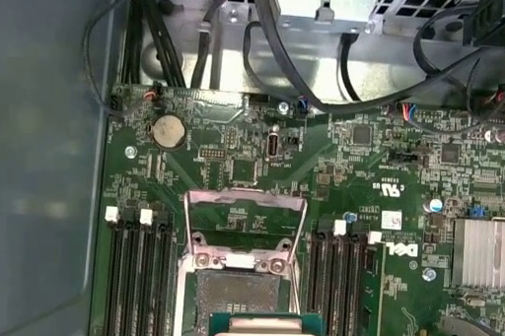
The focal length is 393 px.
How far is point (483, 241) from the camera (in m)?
0.236
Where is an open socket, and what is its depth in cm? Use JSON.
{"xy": [239, 303], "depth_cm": 24.4}
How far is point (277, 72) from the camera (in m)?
0.268
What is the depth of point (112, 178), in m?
0.248
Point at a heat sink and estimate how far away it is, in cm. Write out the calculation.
Pixel: (492, 252)
Endpoints: (491, 288), (494, 220)
Size in the image = √((494 - 491)² + (288 - 220)²) = 68 px
Real size ≈ 4.3 cm
Depth = focal length · real size / size in the image = 393 · 4.3 / 68 = 24.9 cm
